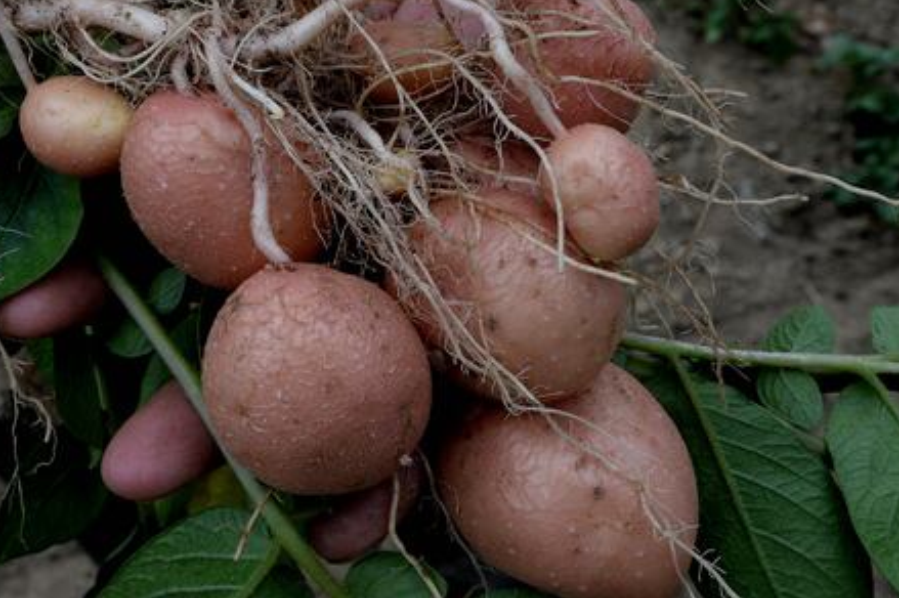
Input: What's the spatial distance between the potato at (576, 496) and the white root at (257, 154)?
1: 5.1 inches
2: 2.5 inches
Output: 1
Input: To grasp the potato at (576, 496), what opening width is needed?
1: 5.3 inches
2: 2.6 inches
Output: 2
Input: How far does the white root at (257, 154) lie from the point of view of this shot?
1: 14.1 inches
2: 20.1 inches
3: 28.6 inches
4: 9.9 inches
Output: 2
